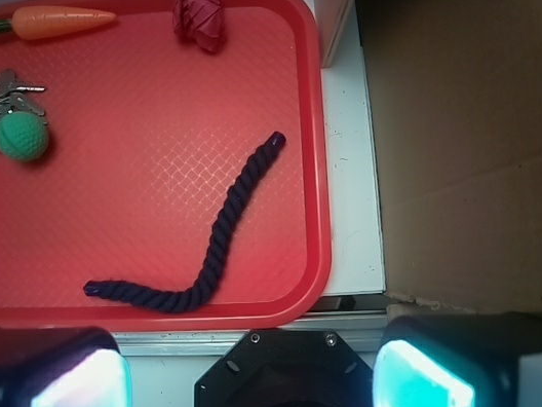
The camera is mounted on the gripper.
[request] Distance between pixel (102,242) and pixel (358,155) please
In cm, please.
[reply] 24.8 cm.
[request] Where in the image do you see an orange toy carrot, and how far from the camera (in cm)?
[reply] (52,22), 30.8 cm
[request] Point to the green ball, then give the depth in cm.
[reply] (21,137), 27.2 cm
[request] Length of the straight line joining the red tray at (311,128) and pixel (264,247), in cm?
[reply] 11.4 cm.
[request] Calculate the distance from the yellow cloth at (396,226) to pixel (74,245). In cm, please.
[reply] I can't answer that: there isn't a yellow cloth in the photo.
